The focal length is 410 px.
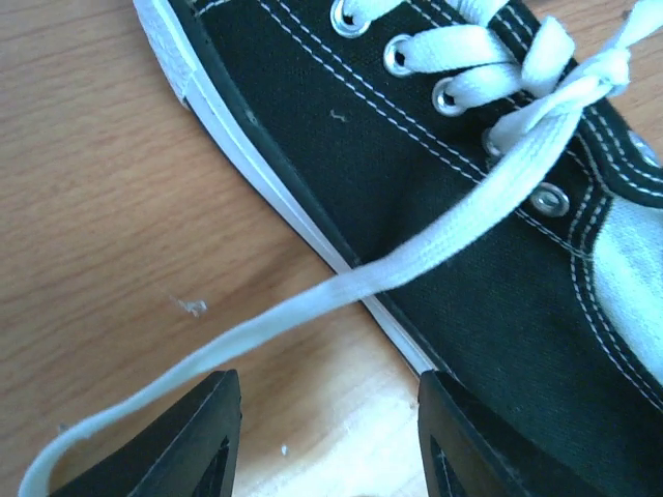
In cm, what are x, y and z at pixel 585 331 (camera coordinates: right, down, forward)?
(6.9, 2.2, 10.8)

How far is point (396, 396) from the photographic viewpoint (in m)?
0.130

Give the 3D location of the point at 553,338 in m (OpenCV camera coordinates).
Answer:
(0.061, 0.024, 0.108)

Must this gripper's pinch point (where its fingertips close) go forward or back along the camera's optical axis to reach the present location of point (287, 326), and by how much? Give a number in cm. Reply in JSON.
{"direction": "forward", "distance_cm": 2.8}

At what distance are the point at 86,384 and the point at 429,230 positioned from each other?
98mm

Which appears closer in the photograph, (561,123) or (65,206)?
(561,123)

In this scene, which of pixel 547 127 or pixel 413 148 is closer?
pixel 547 127

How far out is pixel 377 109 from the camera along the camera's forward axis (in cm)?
10.2

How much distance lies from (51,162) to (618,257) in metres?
0.155

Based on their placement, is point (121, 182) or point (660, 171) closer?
point (660, 171)

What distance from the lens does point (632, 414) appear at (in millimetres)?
106

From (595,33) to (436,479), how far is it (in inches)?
7.40

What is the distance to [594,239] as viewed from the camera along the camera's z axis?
0.305 feet

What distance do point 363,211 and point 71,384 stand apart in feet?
0.294

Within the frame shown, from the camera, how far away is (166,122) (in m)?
0.120

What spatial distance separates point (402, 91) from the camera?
10.2 cm

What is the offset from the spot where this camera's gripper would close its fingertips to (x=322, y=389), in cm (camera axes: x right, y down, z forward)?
(-0.2, 0.8, 2.9)

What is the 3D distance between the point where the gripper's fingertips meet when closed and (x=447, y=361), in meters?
0.033

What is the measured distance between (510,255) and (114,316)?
10.9cm

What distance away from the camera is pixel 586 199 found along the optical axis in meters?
0.088

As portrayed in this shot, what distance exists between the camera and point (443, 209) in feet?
0.345

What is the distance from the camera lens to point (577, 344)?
0.108m

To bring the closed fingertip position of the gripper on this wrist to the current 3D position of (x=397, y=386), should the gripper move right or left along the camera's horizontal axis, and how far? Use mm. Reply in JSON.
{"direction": "right", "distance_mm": 22}

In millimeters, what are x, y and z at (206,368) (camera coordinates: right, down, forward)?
(-35, 34, 115)

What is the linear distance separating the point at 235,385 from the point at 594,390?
94 millimetres
